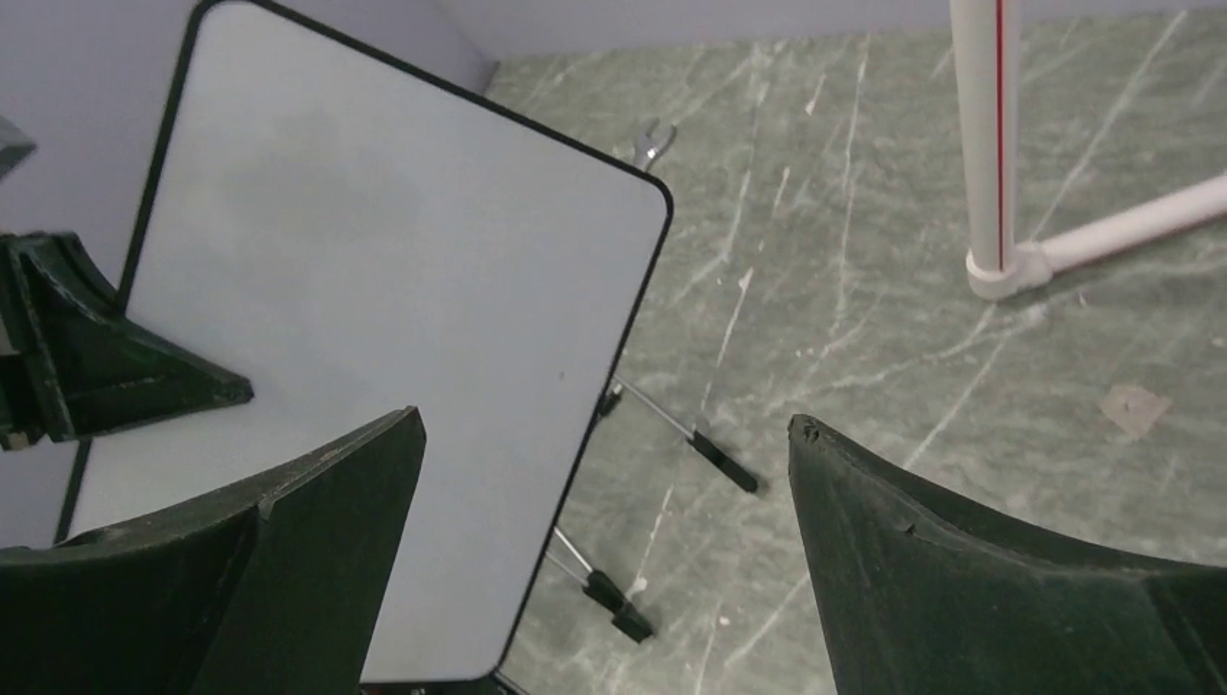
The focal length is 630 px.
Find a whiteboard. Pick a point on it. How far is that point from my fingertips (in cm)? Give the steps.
Where the fingertips would meet: at (600, 423), depth ≈ 14.9 cm
Whiteboard: at (398, 249), depth ≈ 37.2 cm
Ahead = object depth - fingertip depth = 37.2 - 14.9 = 22.3 cm
Right of the fingertips ≈ -12.8 cm
Down from the fingertips ≈ -7.5 cm
Straight-line distance = √(ahead² + right² + down²) = √(22.3² + (-12.8)² + (-7.5)²) = 26.8 cm
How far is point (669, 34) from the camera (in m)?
0.750
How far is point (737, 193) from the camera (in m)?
0.636
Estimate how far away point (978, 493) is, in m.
0.442
